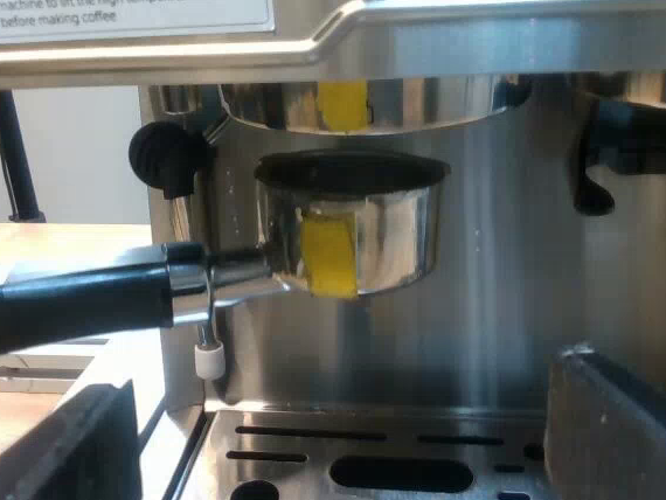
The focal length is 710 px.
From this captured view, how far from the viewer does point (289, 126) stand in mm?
188

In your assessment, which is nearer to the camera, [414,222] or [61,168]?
[414,222]

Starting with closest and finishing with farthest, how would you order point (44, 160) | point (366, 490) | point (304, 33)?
point (304, 33), point (366, 490), point (44, 160)

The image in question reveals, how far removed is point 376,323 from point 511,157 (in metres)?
0.090

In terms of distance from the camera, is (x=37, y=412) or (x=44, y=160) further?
(x=44, y=160)

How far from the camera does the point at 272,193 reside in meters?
0.215

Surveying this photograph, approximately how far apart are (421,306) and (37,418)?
0.257 metres

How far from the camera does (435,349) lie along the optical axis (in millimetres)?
312

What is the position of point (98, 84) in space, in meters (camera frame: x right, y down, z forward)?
(-0.054, -0.038, 0.165)

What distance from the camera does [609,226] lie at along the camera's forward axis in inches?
11.24

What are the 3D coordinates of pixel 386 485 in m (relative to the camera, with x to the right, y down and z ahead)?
(0.021, 0.092, 0.281)

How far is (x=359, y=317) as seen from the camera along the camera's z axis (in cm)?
31.0

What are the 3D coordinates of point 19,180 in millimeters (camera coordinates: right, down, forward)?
(-372, -83, 853)

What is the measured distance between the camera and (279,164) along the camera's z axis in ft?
0.782

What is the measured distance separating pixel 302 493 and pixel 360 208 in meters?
0.131

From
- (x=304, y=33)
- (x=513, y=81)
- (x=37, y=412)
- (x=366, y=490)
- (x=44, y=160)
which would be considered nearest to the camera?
(x=304, y=33)

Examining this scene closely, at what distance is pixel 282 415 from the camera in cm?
32.2

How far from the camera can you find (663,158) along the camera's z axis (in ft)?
0.831

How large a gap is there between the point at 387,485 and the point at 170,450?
0.314 feet

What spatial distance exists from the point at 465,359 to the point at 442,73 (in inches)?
7.18

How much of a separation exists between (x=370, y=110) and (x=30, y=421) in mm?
339

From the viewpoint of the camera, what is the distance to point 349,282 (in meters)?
0.212

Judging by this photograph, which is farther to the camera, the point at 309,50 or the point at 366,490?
the point at 366,490
